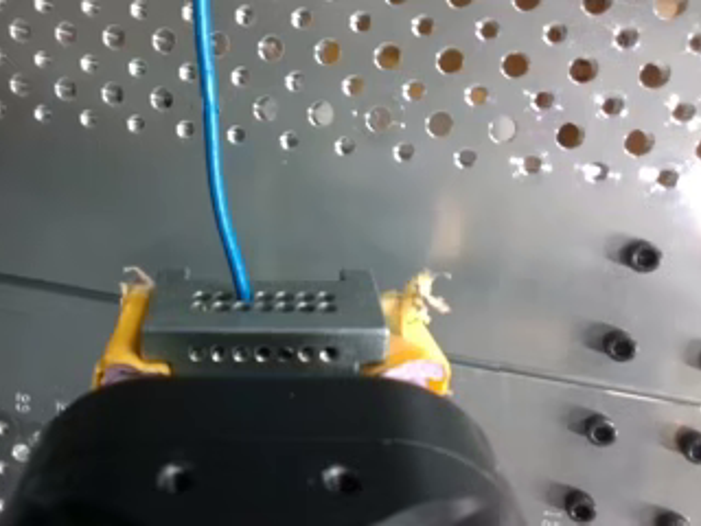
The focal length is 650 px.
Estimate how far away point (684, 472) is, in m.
0.221
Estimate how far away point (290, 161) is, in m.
0.235
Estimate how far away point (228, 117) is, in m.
0.237
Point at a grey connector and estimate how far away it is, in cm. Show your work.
Pixel: (281, 340)
Edges: (145, 322), (384, 322)
Span in the image = 384 - 145 = 239 px
True span ~ 4.2 cm
Depth = focal length * true span / span in the image = 650 * 4.2 / 239 = 11.4 cm
